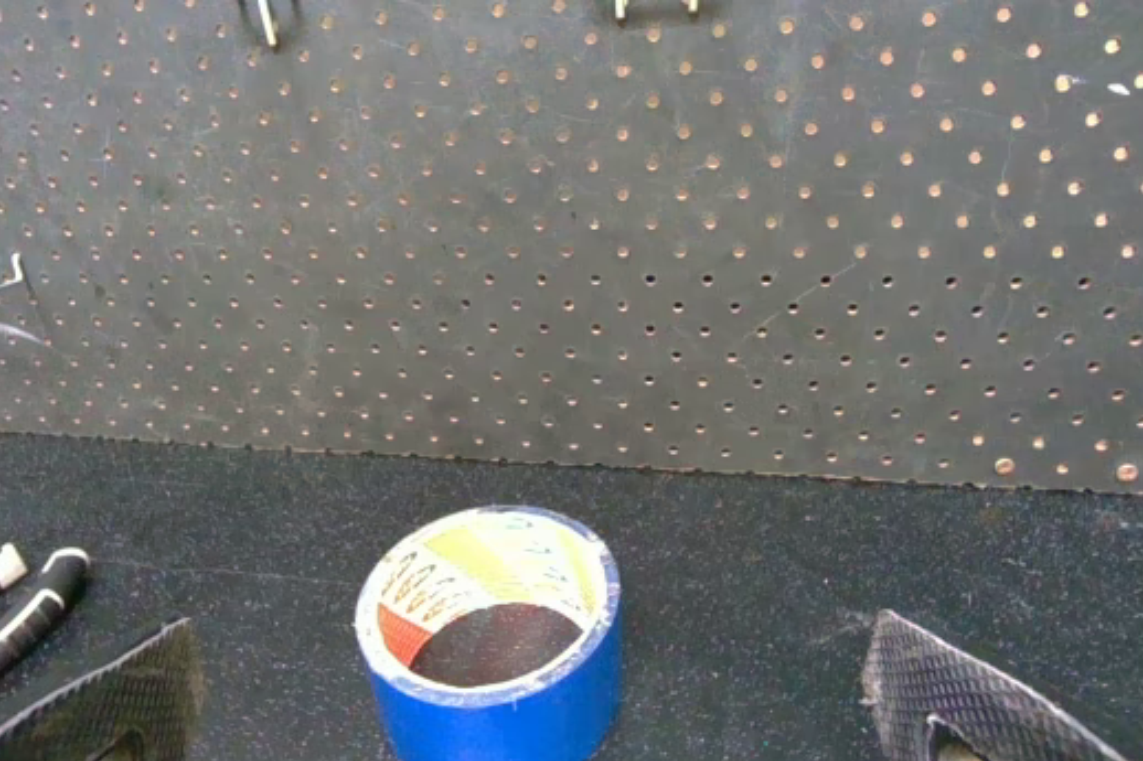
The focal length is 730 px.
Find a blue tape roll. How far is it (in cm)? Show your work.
Position in the image: (497, 737)
Edges: (362, 649), (618, 649)
Apparent span = 618 - 362 = 256 px
Actual span ≈ 8.4 cm
Depth = focal length × actual span / apparent span = 730 × 8.4 / 256 = 24.0 cm
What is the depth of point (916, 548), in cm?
31.9
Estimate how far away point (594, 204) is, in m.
0.326
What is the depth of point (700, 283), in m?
0.332
